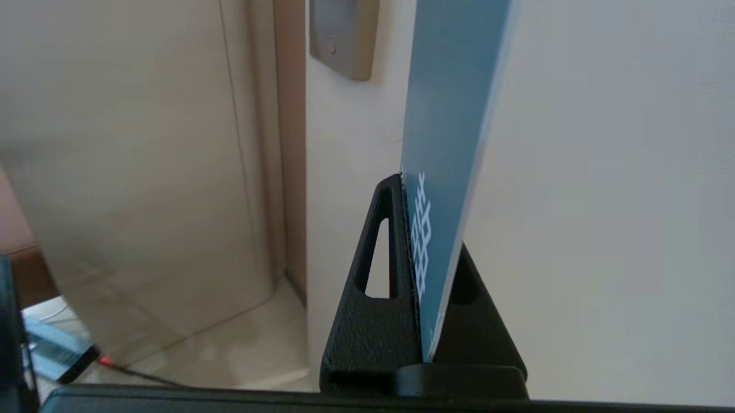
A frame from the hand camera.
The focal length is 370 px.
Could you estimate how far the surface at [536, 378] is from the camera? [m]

0.324 m

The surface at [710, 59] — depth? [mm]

159 mm

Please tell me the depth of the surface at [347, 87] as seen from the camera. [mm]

369 mm

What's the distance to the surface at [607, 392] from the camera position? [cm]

27.1 cm

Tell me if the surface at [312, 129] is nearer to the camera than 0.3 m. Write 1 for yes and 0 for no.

0

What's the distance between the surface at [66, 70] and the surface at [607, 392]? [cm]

75.6 cm

